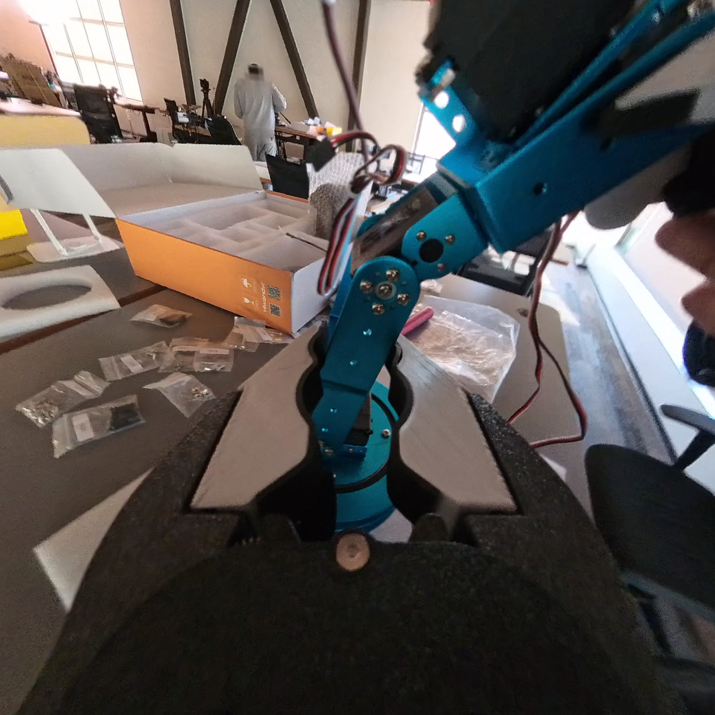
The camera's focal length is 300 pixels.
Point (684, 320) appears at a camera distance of 87.9 inches.
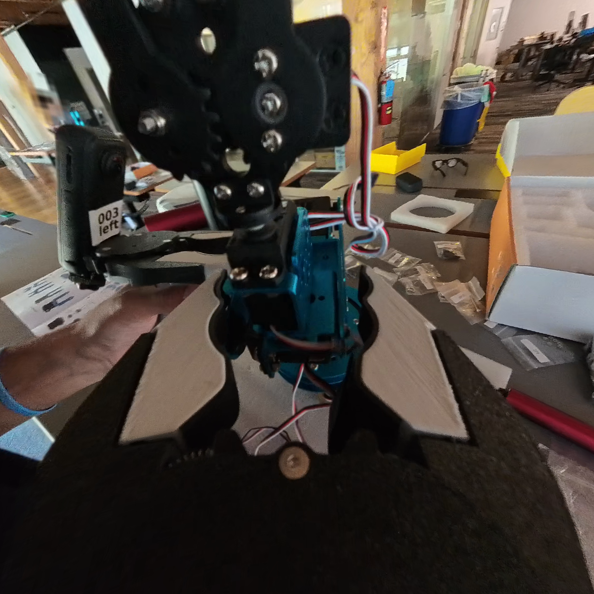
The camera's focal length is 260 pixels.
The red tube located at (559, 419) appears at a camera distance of 8.9 inches.
